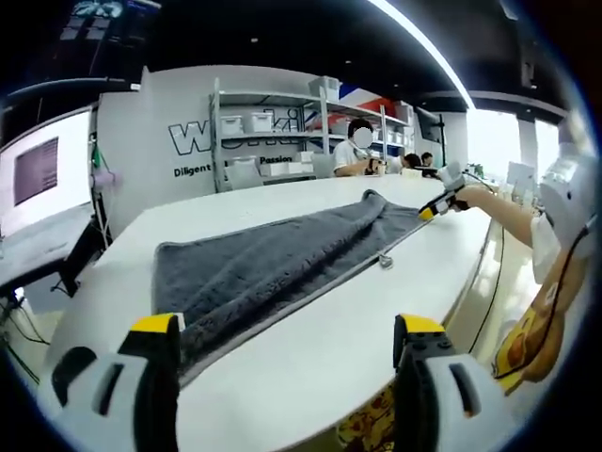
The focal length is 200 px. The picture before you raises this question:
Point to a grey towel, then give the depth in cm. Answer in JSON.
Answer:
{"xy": [274, 255], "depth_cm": 33.0}

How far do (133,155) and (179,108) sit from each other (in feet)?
2.806

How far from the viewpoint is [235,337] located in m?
0.181

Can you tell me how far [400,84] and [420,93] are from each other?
823 mm

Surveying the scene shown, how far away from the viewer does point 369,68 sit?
2.538 m

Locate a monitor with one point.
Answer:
[37,169]

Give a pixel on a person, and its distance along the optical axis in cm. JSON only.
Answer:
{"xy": [352, 152], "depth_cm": 171.2}

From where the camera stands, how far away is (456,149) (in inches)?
147.36

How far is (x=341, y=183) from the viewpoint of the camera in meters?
1.214

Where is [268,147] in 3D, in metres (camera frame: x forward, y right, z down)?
(2.800, -0.415, -1.203)

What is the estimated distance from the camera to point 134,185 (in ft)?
5.971

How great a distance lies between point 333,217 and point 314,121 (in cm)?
304.2

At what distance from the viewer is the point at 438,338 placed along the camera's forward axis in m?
0.065

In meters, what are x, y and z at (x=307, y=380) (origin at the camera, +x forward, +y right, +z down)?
(0.135, 0.010, 0.133)

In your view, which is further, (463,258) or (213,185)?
(213,185)

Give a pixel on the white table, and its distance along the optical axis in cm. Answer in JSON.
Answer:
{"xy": [310, 339], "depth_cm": 18.2}

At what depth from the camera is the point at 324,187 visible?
3.448 feet

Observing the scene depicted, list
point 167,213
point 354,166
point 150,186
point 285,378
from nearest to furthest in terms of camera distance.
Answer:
1. point 285,378
2. point 167,213
3. point 354,166
4. point 150,186

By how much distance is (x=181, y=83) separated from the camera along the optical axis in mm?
1801

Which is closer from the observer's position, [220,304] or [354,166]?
[220,304]

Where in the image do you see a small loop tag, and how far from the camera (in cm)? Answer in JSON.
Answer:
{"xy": [383, 261], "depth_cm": 30.3}

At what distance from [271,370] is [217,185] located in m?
2.653
